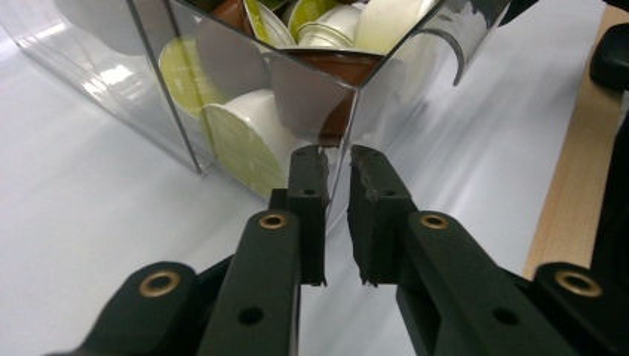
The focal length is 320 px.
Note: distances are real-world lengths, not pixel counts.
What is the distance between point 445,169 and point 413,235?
0.479ft

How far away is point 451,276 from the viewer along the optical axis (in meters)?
0.06

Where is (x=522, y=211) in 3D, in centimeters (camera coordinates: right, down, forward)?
(12.2, 1.9, 18.7)

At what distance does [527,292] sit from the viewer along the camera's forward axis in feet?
0.20

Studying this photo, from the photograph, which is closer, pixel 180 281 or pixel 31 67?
pixel 180 281

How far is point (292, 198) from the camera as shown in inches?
3.07

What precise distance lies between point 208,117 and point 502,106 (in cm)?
20.9

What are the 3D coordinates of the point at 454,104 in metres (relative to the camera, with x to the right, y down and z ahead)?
(0.102, -0.054, 0.233)

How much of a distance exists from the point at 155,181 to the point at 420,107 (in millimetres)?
179

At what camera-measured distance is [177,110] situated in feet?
0.47

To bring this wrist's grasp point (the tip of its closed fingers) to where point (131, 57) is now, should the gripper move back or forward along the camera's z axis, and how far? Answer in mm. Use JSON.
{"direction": "forward", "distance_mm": 23}

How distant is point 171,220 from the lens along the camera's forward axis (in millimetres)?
170

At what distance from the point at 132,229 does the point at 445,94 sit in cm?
22.3

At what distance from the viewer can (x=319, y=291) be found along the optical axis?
0.508ft

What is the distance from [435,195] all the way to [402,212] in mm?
122

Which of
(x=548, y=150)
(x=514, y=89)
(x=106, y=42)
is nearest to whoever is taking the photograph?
(x=106, y=42)

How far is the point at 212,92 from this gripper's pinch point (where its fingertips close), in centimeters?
6.0

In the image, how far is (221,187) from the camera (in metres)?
0.18

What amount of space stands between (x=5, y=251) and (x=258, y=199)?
124mm

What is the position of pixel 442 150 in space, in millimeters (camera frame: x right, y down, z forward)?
(83, -18, 208)

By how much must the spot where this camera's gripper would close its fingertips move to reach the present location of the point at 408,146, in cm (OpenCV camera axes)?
(5.6, -1.6, 10.1)

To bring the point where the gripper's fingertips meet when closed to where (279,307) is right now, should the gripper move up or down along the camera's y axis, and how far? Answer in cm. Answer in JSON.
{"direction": "down", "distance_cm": 2.5}

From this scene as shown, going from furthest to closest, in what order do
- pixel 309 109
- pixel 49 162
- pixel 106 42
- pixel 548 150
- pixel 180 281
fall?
pixel 548 150 > pixel 49 162 > pixel 106 42 > pixel 309 109 > pixel 180 281

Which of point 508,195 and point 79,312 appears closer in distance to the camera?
point 79,312

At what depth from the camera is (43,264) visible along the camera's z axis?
153 mm

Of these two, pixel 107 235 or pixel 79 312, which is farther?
pixel 107 235

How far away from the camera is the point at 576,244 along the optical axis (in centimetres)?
19.6
